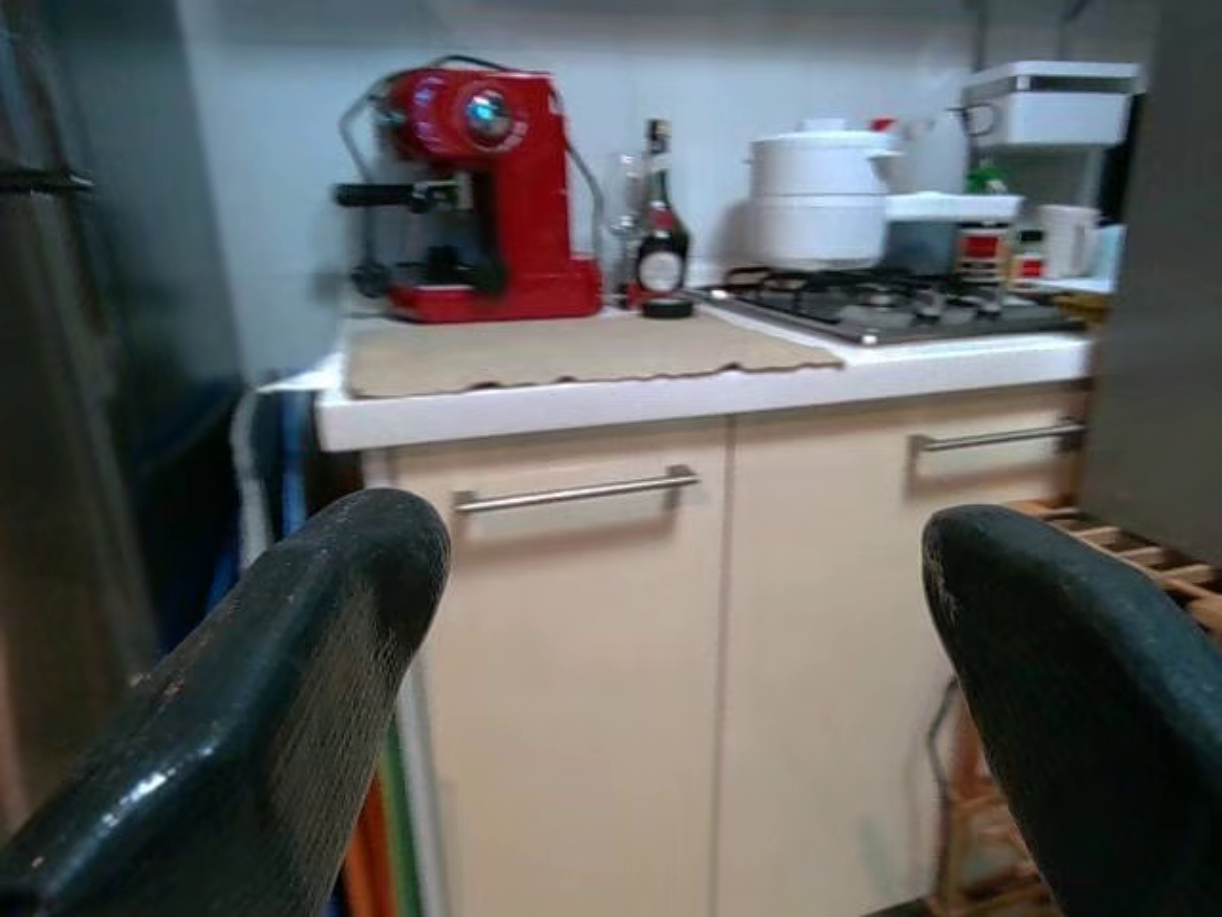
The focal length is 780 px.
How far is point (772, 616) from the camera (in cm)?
77.1
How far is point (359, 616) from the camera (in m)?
0.077
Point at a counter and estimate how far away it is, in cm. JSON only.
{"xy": [573, 402], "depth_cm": 63.4}
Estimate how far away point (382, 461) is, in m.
0.614
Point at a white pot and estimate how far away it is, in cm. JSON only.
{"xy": [821, 191], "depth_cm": 99.8}
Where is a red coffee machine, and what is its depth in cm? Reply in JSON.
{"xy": [468, 191], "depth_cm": 96.9}
